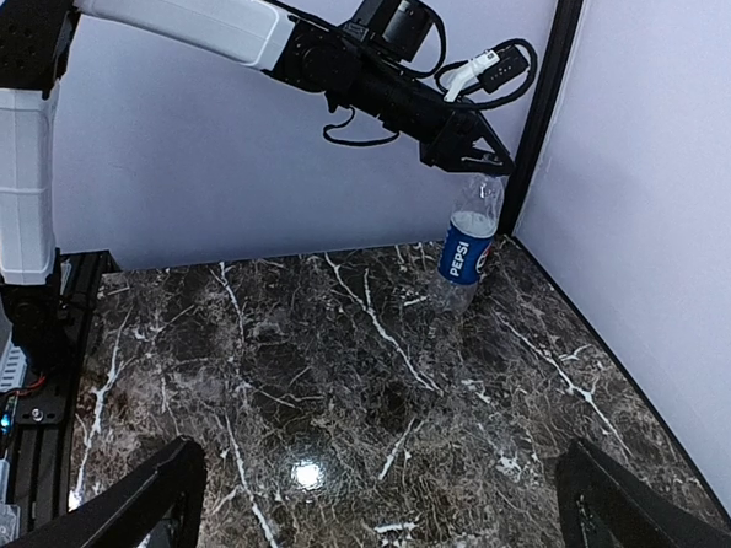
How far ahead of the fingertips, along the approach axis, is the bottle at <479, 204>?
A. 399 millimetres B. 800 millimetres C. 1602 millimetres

A

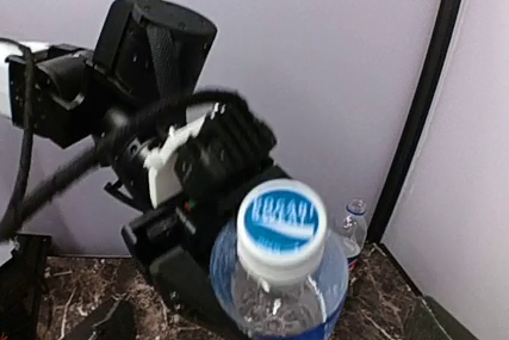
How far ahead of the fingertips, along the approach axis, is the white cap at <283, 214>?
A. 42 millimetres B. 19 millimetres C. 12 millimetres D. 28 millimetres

A

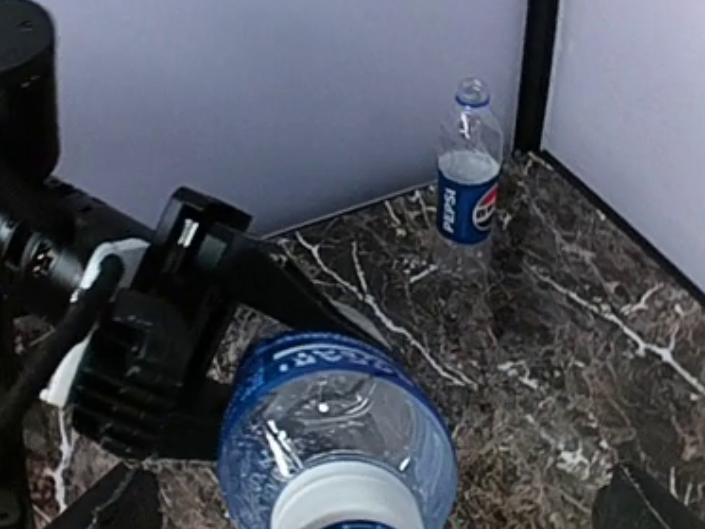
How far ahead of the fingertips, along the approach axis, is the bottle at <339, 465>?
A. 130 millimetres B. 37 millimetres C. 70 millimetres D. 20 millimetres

D

